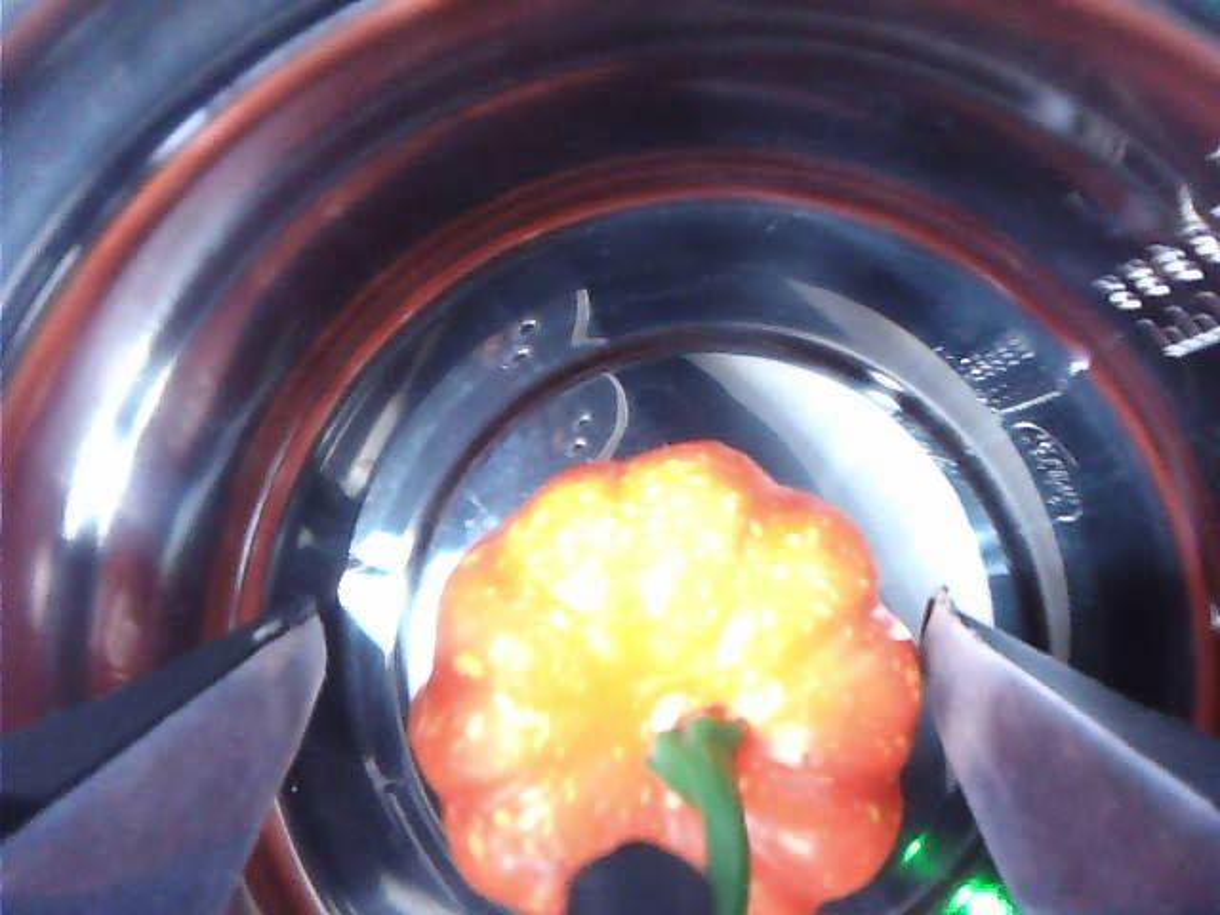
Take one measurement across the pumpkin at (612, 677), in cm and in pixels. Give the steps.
True span ≈ 6.9 cm
Edges: (429, 677), (919, 677)
Span in pixels = 919 - 429 = 490 px
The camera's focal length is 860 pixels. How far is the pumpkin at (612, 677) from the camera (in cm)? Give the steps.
Distance = focal length * true span / span in pixels = 860 * 6.9 / 490 = 12.1 cm
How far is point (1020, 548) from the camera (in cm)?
18.0
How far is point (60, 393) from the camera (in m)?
0.113
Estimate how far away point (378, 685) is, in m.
0.169
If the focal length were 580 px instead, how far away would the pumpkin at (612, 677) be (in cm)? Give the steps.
Distance = focal length * true span / span in pixels = 580 * 6.9 / 490 = 8.2 cm
